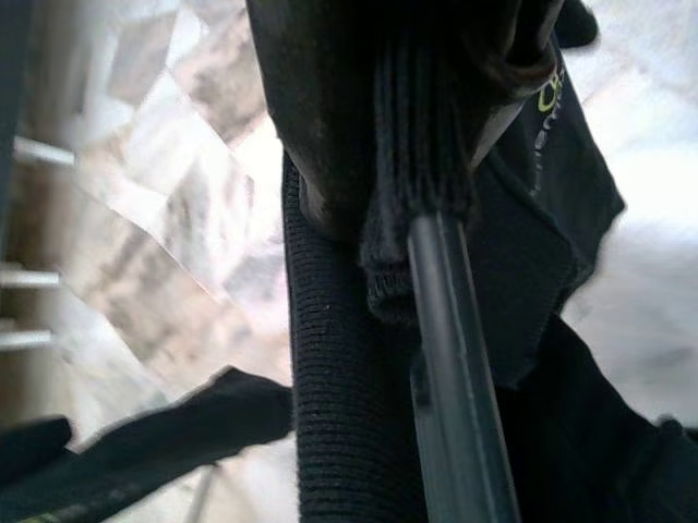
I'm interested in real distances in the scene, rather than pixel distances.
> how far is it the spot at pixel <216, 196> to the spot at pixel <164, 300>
31.7 centimeters.
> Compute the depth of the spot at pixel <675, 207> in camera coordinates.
64.6 centimeters.
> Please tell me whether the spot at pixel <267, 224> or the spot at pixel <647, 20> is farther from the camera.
The spot at pixel <267, 224>.
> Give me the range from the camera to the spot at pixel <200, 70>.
114.5 centimeters.
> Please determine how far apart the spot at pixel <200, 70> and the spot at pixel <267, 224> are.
48.7 centimeters.
